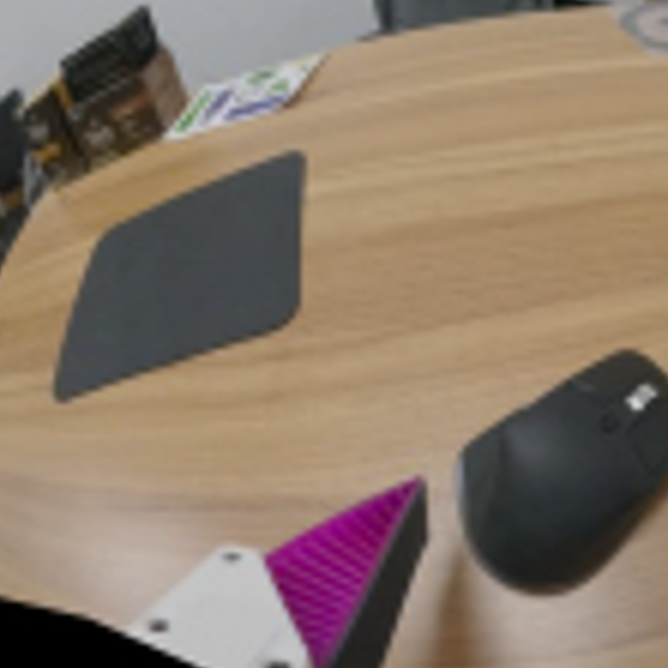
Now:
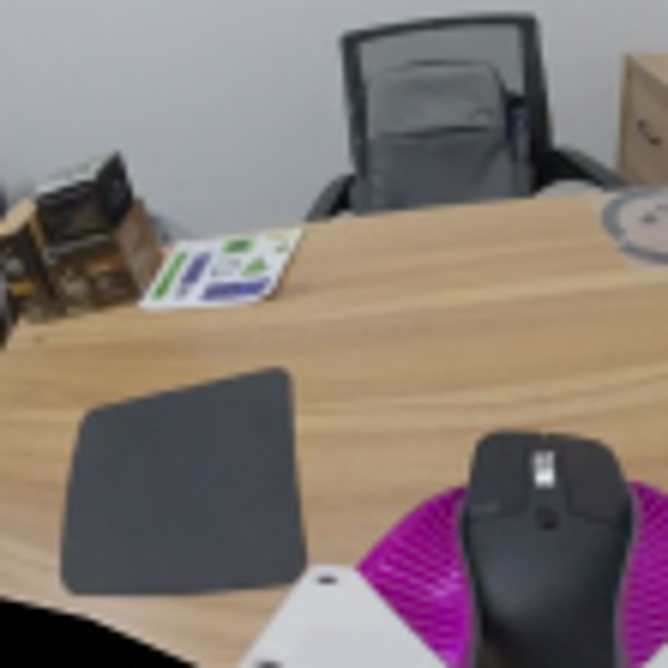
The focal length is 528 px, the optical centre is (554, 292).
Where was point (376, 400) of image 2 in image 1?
[387, 161]
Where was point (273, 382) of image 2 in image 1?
[287, 164]
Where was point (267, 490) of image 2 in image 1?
[270, 248]
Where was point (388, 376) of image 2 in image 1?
[400, 142]
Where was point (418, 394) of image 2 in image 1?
[429, 152]
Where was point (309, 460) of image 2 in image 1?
[316, 217]
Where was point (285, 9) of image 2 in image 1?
out of view
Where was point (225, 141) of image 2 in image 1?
[251, 33]
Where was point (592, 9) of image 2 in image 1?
out of view
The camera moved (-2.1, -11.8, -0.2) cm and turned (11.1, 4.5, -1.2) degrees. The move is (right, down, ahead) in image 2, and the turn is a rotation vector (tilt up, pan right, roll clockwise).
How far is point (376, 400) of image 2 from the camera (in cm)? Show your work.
In image 1: (387, 161)
Lens distortion: too large to triangulate
Estimated depth ≈ 40.7 cm
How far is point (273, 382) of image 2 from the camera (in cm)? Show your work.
In image 1: (287, 164)
Lens distortion: too large to triangulate
Estimated depth ≈ 41.1 cm
